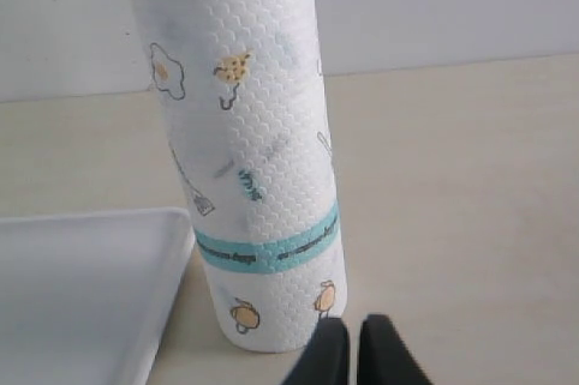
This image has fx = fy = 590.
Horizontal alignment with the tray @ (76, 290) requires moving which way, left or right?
The tray @ (76, 290) is positioned to the gripper's left.
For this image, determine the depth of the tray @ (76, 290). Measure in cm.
From the viewpoint of this photo, the tray @ (76, 290) is 40.6 cm away.
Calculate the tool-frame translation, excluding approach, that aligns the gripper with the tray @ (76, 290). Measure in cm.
To center the tray @ (76, 290) on the tool axis, the gripper moves 18.9 cm left and 12.8 cm down.
